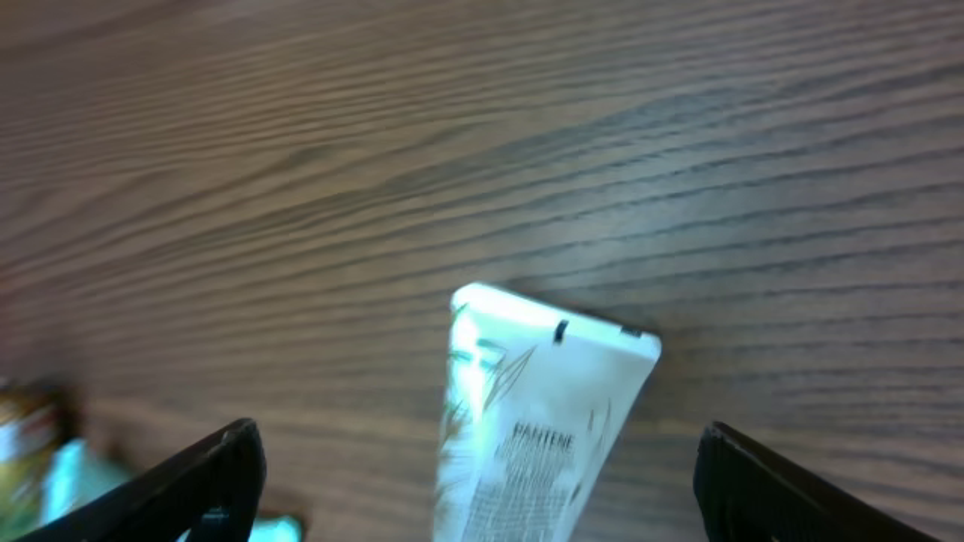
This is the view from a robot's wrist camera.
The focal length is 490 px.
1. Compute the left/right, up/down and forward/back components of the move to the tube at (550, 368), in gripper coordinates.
right 2.3 cm, then down 2.4 cm, then forward 5.9 cm
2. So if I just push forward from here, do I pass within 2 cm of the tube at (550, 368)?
no
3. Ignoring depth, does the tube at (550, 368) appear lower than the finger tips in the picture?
no
